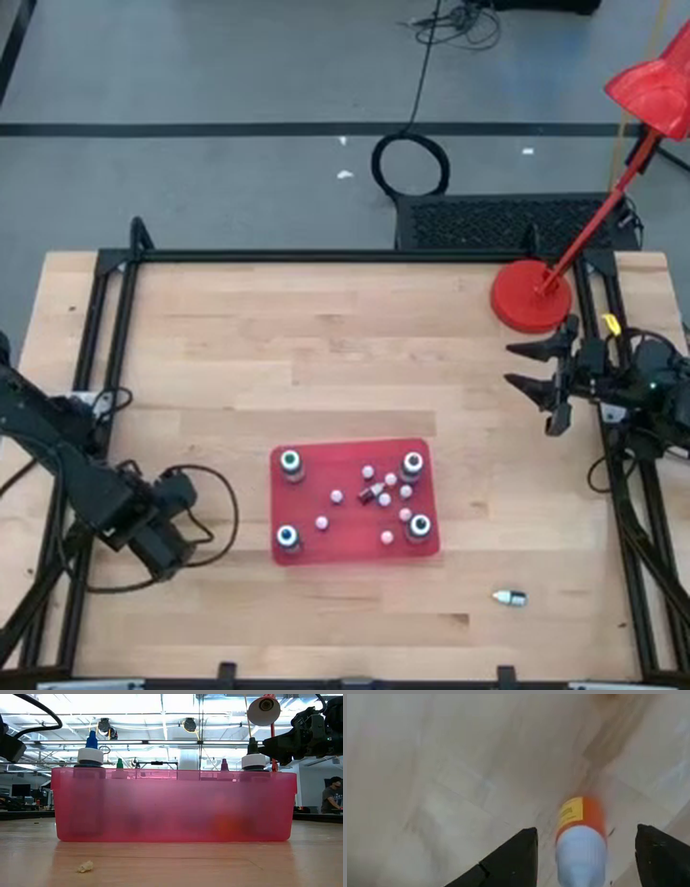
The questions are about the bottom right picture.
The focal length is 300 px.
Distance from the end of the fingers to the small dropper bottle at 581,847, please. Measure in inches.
0.4 in
